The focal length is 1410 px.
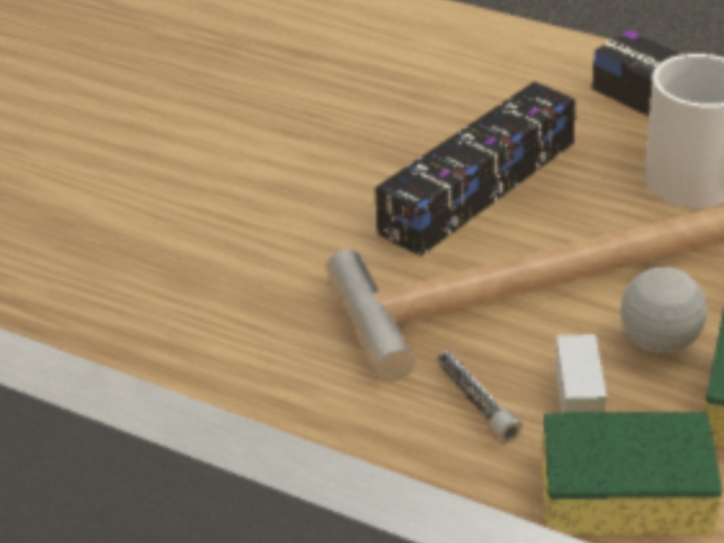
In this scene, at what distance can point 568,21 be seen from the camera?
2.643m

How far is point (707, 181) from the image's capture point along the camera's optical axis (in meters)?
1.022

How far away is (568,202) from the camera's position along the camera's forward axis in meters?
1.052

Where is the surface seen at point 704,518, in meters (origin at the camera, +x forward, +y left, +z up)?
(0.789, -0.194, -0.141)

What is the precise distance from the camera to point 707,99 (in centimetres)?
105.6

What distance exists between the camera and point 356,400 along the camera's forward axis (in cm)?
90.1

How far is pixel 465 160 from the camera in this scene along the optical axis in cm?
102.3

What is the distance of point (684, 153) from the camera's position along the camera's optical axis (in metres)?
1.011

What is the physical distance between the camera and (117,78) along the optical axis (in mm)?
1216

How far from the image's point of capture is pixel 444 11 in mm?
1287

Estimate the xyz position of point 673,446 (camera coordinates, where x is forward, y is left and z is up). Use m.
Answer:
(0.802, -0.180, -0.102)

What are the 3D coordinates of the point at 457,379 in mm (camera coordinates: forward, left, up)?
(894, -61, -69)

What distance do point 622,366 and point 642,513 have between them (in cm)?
14.3
